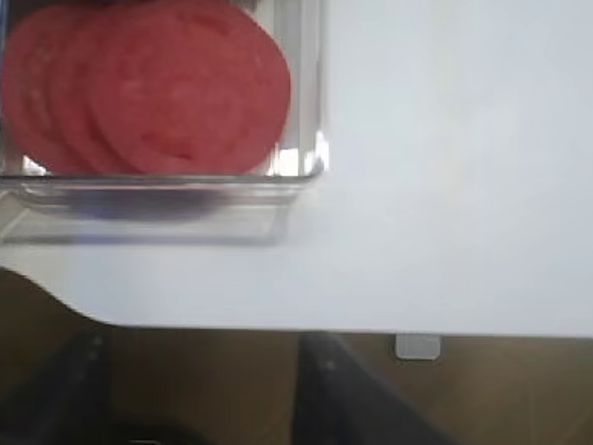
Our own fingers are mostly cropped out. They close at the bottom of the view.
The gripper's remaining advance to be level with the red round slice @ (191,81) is 7.6 inches.
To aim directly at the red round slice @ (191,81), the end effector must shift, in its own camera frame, up.
